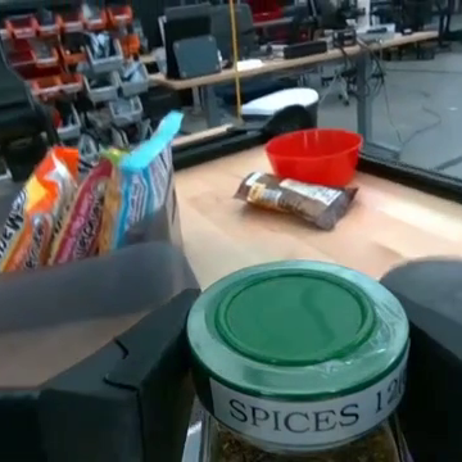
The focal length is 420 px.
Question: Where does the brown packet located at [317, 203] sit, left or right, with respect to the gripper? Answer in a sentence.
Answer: The brown packet located at [317, 203] is positioned to the gripper's right.

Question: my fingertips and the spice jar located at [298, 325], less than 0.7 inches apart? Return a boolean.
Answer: false

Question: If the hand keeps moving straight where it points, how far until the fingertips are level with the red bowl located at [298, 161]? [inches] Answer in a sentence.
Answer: The along-axis distance from the fingertips to the red bowl located at [298, 161] works out to 14.5 inches.

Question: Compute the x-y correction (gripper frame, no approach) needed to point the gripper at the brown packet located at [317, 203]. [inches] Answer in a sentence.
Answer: The in-plane displacement from the gripper axis to the brown packet located at [317, 203] amounts to 2.5 inches right and 2.6 inches down.

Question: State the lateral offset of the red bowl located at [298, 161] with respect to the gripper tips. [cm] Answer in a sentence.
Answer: The side offset from the fingertips to the red bowl located at [298, 161] works out to 4.9 centimetres right.

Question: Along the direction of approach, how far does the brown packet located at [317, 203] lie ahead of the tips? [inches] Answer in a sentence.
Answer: Measured along the approach axis, the fingertips are short of the brown packet located at [317, 203] by 12.5 inches.

